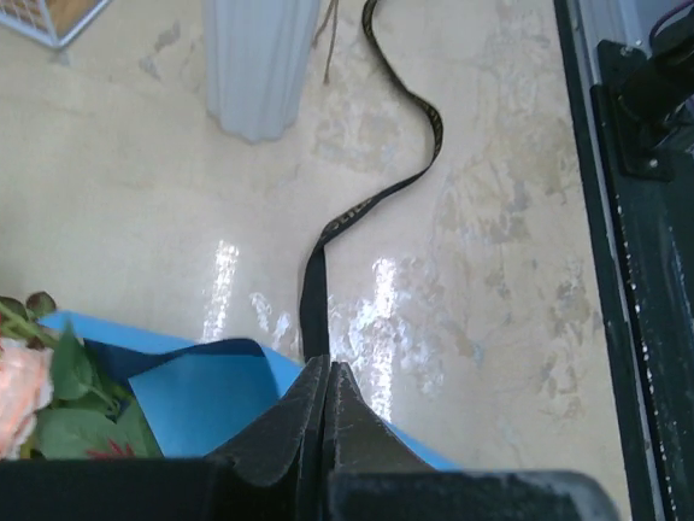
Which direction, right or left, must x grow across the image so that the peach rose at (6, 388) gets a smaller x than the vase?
right
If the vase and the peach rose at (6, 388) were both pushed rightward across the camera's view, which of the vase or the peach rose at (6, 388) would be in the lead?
the vase
